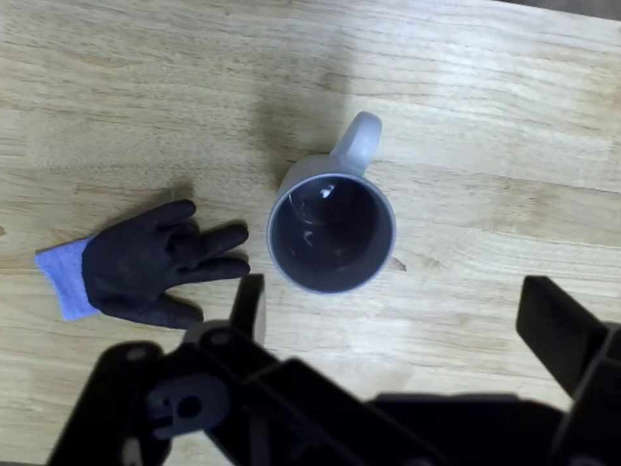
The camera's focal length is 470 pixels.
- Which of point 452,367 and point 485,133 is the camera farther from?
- Point 452,367.
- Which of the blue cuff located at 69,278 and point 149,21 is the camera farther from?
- The blue cuff located at 69,278.
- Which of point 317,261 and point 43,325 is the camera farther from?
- Point 43,325.
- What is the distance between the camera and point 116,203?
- 42.6 cm.
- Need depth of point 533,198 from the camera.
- 43.9 cm.
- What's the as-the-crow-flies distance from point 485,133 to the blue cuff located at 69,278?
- 40.1 cm.
